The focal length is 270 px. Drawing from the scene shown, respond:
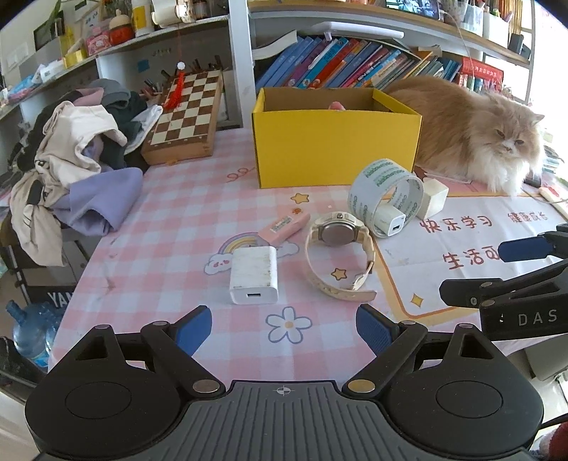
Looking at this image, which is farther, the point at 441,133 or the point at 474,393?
the point at 441,133

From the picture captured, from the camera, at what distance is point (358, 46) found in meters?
0.549

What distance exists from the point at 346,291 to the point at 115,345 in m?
0.197

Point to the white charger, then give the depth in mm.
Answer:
[253,274], 239 mm

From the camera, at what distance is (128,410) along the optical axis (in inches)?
1.76

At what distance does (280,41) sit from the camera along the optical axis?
50.6cm

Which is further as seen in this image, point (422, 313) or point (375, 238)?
point (375, 238)

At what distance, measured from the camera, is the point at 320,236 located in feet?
0.919

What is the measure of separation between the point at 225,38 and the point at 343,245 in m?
0.799

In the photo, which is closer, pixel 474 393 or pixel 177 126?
pixel 474 393

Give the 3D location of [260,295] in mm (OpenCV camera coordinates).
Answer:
(-22, 47, 238)

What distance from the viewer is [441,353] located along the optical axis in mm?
79

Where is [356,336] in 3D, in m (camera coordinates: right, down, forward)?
(0.062, 0.079, 0.214)

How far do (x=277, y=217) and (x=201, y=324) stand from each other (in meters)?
0.233

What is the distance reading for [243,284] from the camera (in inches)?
9.12

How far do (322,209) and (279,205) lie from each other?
5.8 centimetres

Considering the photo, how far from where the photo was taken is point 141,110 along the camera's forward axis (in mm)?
539

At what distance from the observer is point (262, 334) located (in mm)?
222
